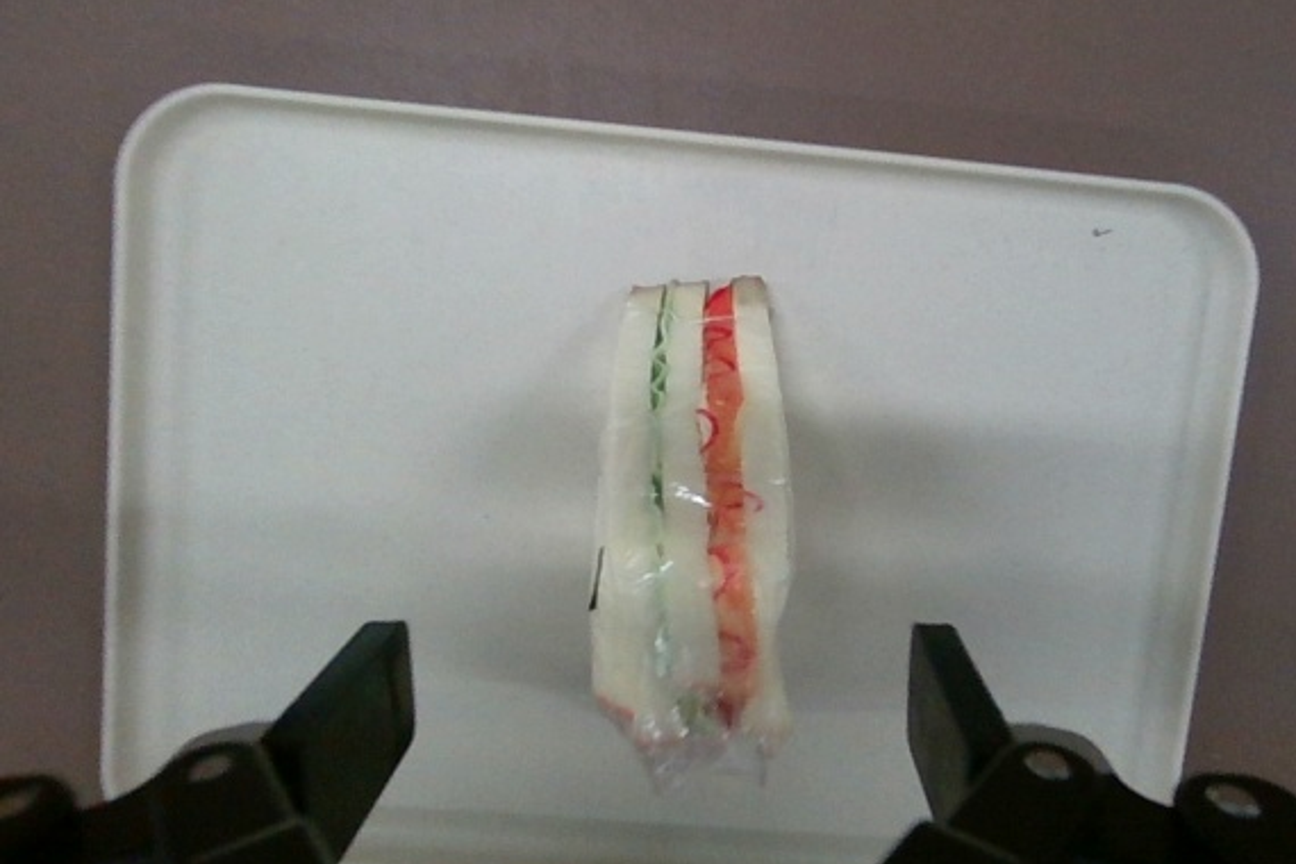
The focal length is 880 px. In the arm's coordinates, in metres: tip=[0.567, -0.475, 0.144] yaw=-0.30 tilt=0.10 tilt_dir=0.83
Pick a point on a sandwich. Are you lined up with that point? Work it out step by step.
Sandwich: at (690, 533)
Spot straight below the gripper: (675, 535)
Error right in the picture ≈ 0.003 m
Error up in the picture ≈ 0.000 m
Picture right, in the arm's axes = (cos(yaw), sin(yaw)) = (cos(-0.30), sin(-0.30)) = (0.955, -0.296)
Picture up, in the arm's axes = (-sin(yaw), cos(yaw)) = (0.296, 0.955)
Move = error right × picture right + error up × picture up = 0.003 × (0.955, -0.296) + 0.000 × (0.296, 0.955) = (0.003, -0.001) m
New position = tip + move = (0.567, -0.475) + (0.003, -0.001) = (0.570, -0.476) m
Length of the move = √(0.003² + (-0.001)²) = 0.003 m
Lined up (within 0.02 m)? 0.003 < 0.02, so yes
